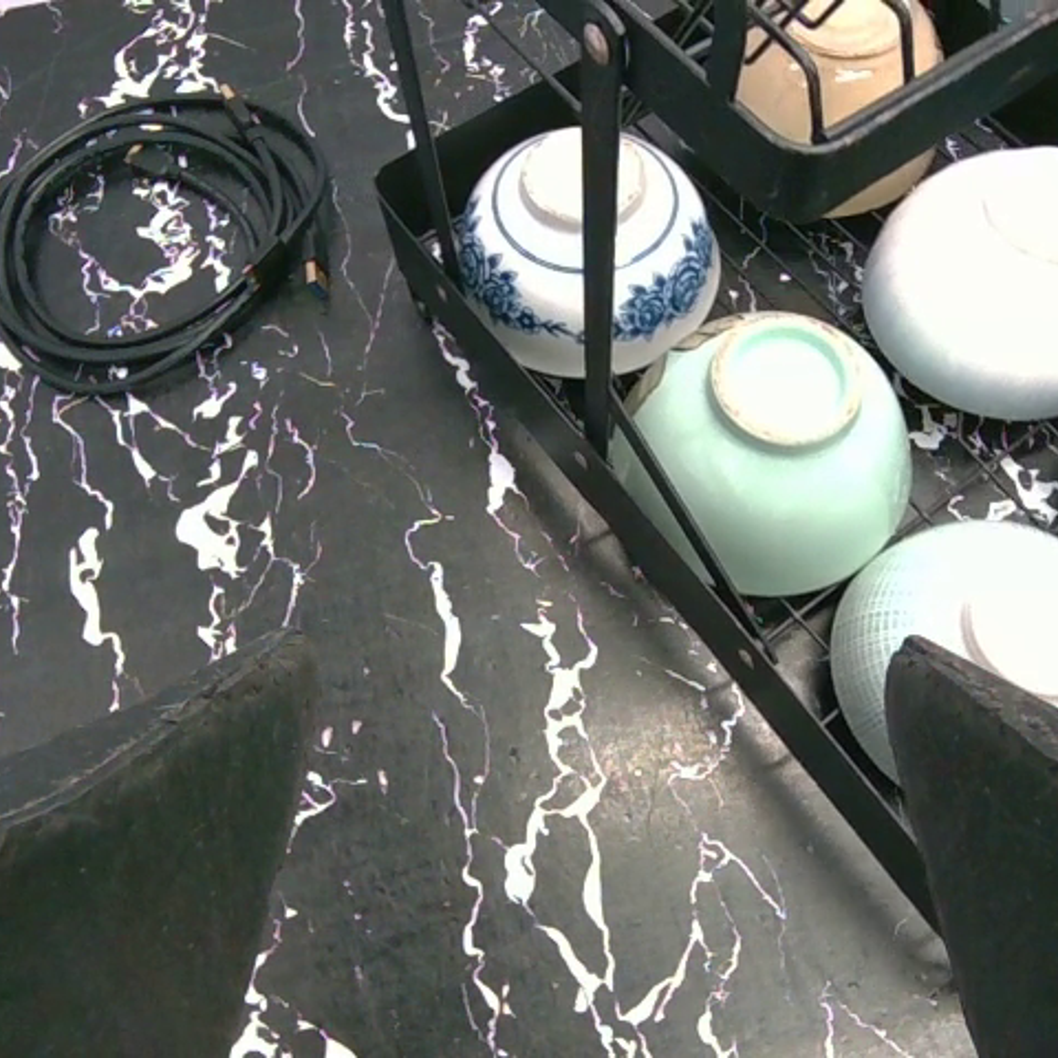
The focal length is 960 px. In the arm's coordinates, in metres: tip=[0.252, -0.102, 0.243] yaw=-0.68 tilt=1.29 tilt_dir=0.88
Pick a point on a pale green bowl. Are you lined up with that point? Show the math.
Pale green bowl: pixel (765, 402)
Going straight down, the gripper lands at: (598, 827)
Offset right in the image ≈ 0.058 m
Offset up in the image ≈ 0.133 m
Image right, in the arm's axes = (cos(yaw), sin(yaw)) = (cos(-0.68), sin(-0.68)) = (0.778, -0.629)
Image up, in the arm's axes = (-sin(yaw), cos(yaw)) = (0.629, 0.778)
Move = offset right · image right + offset up · image up = 0.058 · (0.778, -0.629) + 0.133 · (0.629, 0.778) = (0.129, 0.067) m
New position = tip + move = (0.252, -0.102) + (0.129, 0.067) = (0.381, -0.035) m
Distance to move = √(0.129² + 0.067²) = 0.145 m
Lined up (within 0.02 m)? 0.145 ≥ 0.02, so no
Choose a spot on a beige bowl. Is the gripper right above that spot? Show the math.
Beige bowl: pixel (849, 45)
Going straight down, the gripper lands at: (598, 827)
Offset right in the image ≈ 0.103 m
Offset up in the image ≈ 0.299 m
Image right, in the arm's axes = (cos(yaw), sin(yaw)) = (cos(-0.68), sin(-0.68)) = (0.778, -0.629)
Image up, in the arm's axes = (-sin(yaw), cos(yaw)) = (0.629, 0.778)
Move = offset right · image right + offset up · image up = 0.103 · (0.778, -0.629) + 0.299 · (0.629, 0.778) = (0.268, 0.168) m
New position = tip + move = (0.252, -0.102) + (0.268, 0.168) = (0.520, 0.066) m
Distance to move = √(0.268² + 0.168²) = 0.316 m
Lined up (within 0.02 m)? 0.316 ≥ 0.02, so no
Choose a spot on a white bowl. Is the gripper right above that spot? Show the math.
White bowl: pixel (1012, 263)
Going straight down, the gripper lands at: (598, 827)
Offset right in the image ≈ 0.157 m
Offset up in the image ≈ 0.195 m
Image right, in the arm's axes = (cos(yaw), sin(yaw)) = (cos(-0.68), sin(-0.68)) = (0.778, -0.629)
Image up, in the arm's axes = (-sin(yaw), cos(yaw)) = (0.629, 0.778)
Move = offset right · image right + offset up · image up = 0.157 · (0.778, -0.629) + 0.195 · (0.629, 0.778) = (0.245, 0.053) m
New position = tip + move = (0.252, -0.102) + (0.245, 0.053) = (0.497, -0.049) m
Distance to move = √(0.245² + 0.053²) = 0.251 m
Lined up (within 0.02 m)? 0.251 ≥ 0.02, so no
